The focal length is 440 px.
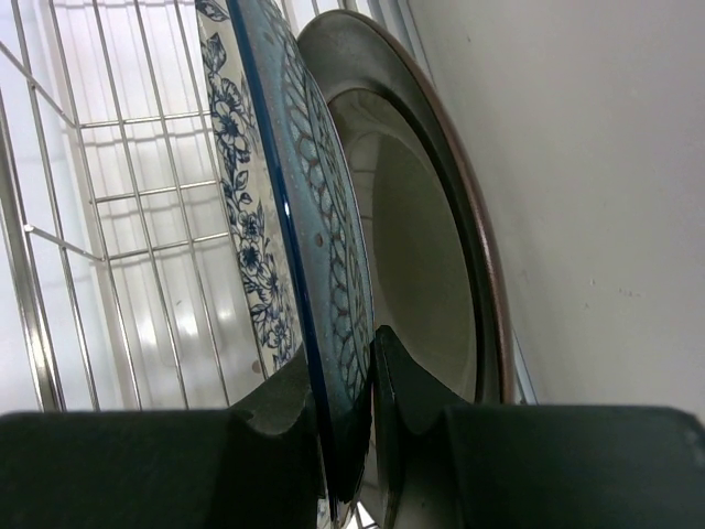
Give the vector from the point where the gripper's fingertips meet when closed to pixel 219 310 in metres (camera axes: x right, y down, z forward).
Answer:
(-0.099, 0.008, 0.164)

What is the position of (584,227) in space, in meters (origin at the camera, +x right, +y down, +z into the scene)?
(0.168, -0.032, 0.323)

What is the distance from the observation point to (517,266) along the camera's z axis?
40.2 centimetres

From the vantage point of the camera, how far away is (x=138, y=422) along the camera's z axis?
1.31 inches

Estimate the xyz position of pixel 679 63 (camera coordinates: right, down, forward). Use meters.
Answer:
(0.174, -0.113, 0.234)

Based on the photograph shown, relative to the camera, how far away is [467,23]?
37.5 centimetres

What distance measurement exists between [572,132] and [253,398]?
309 mm

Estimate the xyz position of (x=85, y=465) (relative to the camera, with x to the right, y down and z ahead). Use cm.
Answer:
(-2.0, 1.4, 3.1)

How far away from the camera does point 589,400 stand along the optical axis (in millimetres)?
364

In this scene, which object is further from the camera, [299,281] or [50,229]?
[50,229]

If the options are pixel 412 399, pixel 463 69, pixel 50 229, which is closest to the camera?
pixel 412 399

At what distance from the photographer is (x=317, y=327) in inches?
3.54

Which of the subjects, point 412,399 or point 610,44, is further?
point 610,44

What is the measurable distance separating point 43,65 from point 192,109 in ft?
0.358

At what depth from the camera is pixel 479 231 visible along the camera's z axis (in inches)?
3.74

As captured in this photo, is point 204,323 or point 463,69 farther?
point 463,69

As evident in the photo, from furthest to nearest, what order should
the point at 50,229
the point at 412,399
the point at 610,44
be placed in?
1. the point at 50,229
2. the point at 610,44
3. the point at 412,399

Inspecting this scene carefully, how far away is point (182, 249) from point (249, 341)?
0.270ft

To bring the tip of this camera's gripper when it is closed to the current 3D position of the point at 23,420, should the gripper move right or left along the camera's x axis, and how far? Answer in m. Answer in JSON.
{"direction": "left", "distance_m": 0.023}

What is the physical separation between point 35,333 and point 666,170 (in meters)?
0.336

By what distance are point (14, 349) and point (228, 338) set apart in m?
0.138

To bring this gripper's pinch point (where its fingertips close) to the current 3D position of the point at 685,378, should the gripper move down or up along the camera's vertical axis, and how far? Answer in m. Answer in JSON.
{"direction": "down", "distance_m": 0.050}

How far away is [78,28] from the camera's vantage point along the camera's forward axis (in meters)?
0.325

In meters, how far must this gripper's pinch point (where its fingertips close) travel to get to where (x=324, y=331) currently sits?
0.058

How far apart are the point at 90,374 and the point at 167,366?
48mm

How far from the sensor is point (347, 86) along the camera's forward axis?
6.29 inches

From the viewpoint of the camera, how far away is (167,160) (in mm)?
322
